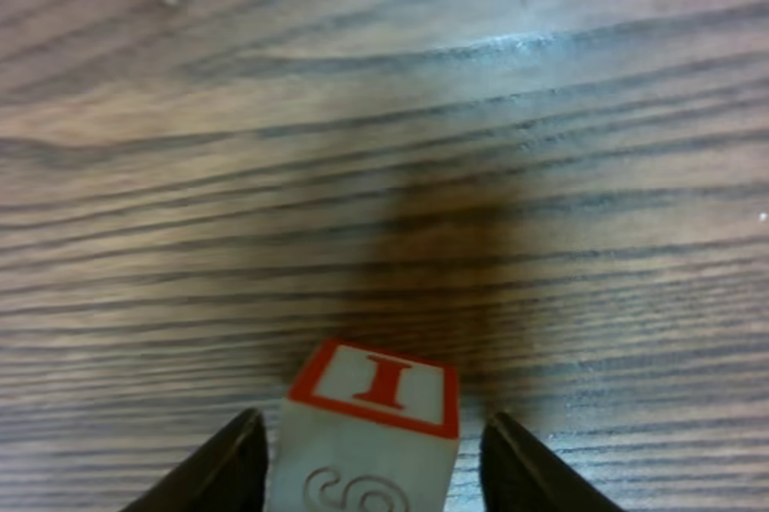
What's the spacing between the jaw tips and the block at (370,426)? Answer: around 2 cm
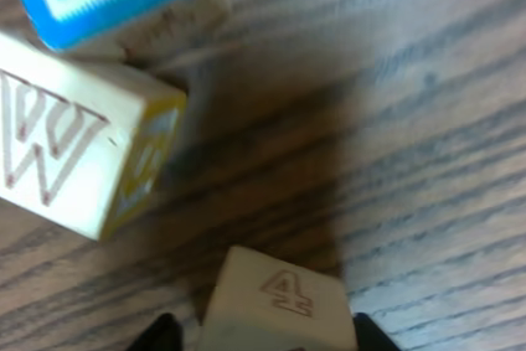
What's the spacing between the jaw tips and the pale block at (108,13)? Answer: around 7 cm
